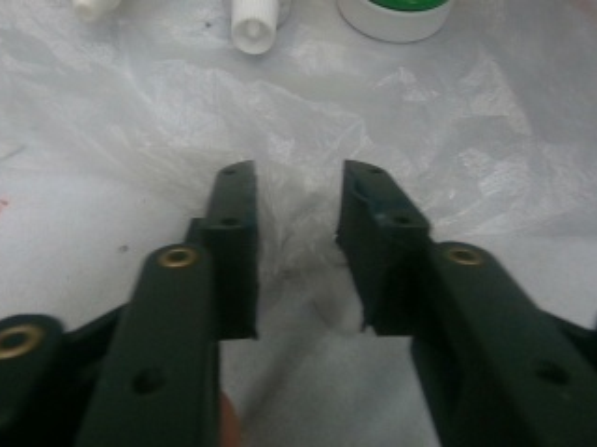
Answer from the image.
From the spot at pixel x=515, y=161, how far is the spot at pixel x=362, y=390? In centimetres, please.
8.2 cm or so.

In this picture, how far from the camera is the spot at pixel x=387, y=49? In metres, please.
It's about 0.138 m away.

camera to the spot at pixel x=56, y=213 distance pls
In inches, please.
Roughly 4.1 in from the viewpoint.

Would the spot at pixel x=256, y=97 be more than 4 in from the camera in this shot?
yes

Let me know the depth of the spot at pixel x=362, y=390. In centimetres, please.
Around 9.3 cm.

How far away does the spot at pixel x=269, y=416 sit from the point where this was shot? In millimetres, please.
88 mm.

